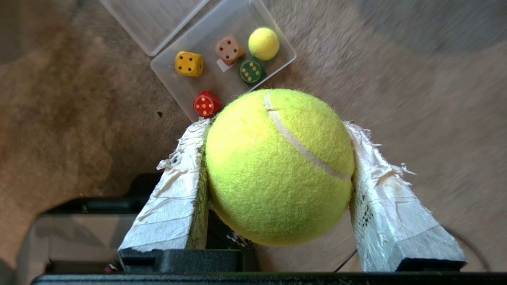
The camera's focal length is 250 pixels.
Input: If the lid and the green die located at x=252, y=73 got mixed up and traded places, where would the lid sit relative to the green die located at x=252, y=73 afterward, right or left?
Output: right
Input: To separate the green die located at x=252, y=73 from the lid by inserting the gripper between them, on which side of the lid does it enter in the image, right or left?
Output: right
